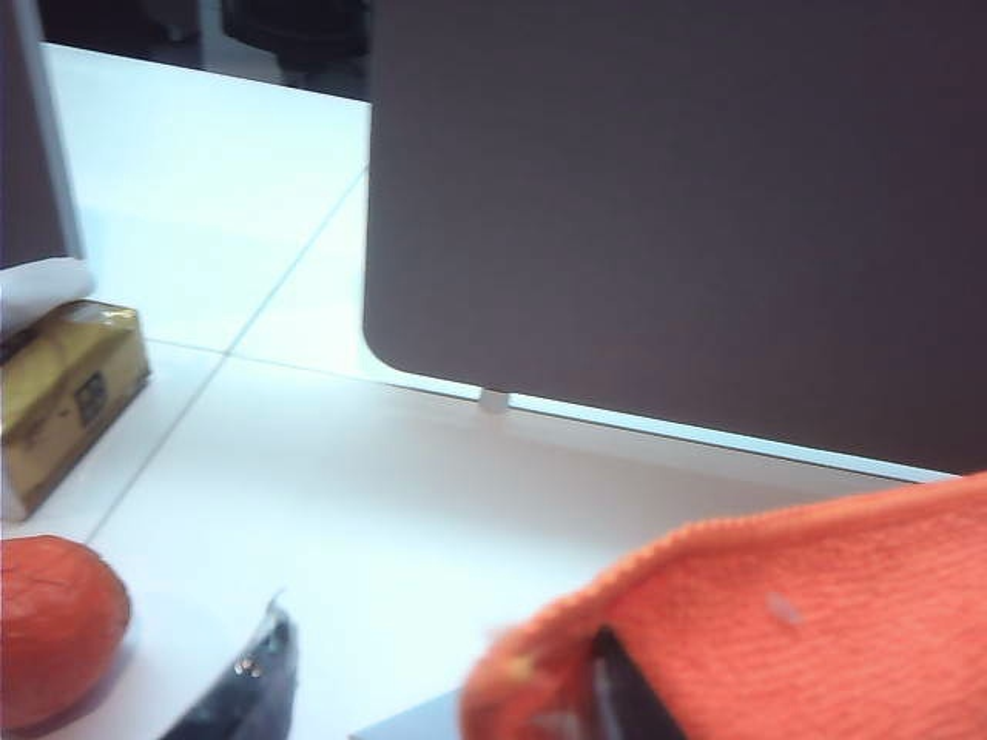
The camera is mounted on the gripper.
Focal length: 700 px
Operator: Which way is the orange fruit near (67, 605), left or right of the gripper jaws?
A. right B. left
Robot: B. left
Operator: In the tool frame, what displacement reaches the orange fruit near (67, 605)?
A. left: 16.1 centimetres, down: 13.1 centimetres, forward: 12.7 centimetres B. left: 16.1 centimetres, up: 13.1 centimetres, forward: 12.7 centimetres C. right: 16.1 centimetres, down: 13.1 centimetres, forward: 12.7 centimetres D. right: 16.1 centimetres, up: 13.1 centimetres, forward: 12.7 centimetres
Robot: A. left: 16.1 centimetres, down: 13.1 centimetres, forward: 12.7 centimetres
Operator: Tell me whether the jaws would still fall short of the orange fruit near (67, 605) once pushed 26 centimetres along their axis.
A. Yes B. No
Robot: B. No
